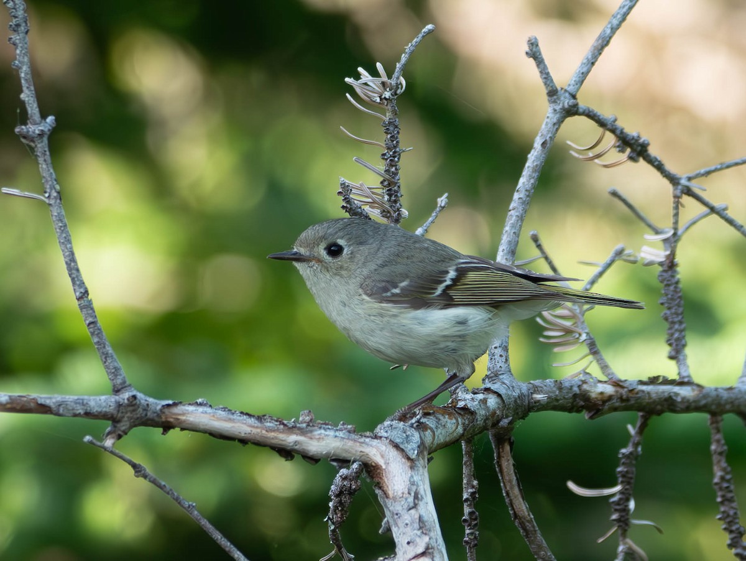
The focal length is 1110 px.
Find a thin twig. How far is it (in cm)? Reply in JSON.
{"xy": [409, 53], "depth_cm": 27.5}
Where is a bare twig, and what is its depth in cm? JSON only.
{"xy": [674, 315], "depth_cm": 27.2}
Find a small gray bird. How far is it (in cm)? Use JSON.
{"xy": [420, 295], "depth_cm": 32.0}
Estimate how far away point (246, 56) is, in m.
0.42
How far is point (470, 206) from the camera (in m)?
0.42
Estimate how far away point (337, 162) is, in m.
0.41
